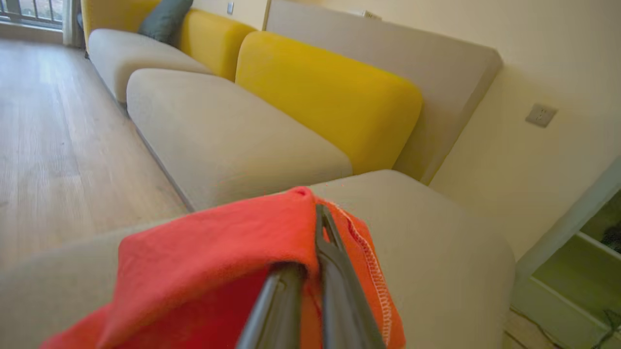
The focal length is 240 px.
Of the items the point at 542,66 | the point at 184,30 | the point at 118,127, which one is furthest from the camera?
the point at 184,30

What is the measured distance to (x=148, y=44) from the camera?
168.1 cm

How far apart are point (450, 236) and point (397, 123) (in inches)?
20.86

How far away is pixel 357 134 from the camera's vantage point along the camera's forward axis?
1.004 m

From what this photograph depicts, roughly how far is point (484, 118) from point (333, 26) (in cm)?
96.3

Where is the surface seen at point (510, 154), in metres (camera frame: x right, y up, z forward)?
(0.908, 0.084, 1.061)

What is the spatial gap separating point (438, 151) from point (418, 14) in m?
0.862

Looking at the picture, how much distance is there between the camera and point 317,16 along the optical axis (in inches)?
58.18

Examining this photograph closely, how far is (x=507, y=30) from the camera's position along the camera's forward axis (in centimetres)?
105.7

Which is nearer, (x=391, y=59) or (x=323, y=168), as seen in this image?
(x=323, y=168)

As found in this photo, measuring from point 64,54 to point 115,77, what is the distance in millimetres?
1564

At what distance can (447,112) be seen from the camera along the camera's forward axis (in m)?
1.031

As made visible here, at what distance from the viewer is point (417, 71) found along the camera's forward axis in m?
1.096

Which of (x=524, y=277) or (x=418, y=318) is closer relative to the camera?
(x=418, y=318)

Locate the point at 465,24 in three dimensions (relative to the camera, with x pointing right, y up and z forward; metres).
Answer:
(0.790, 0.754, 1.179)

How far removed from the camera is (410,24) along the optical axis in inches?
54.07

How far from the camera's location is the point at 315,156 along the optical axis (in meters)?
0.833

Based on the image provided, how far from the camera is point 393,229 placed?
562 mm

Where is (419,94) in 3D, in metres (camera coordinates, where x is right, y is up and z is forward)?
(0.464, 0.335, 1.007)

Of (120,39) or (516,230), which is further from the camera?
(120,39)

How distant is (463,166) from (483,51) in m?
0.522

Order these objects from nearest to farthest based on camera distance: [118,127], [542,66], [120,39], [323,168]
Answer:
[323,168], [542,66], [118,127], [120,39]

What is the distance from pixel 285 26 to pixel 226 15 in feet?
2.914
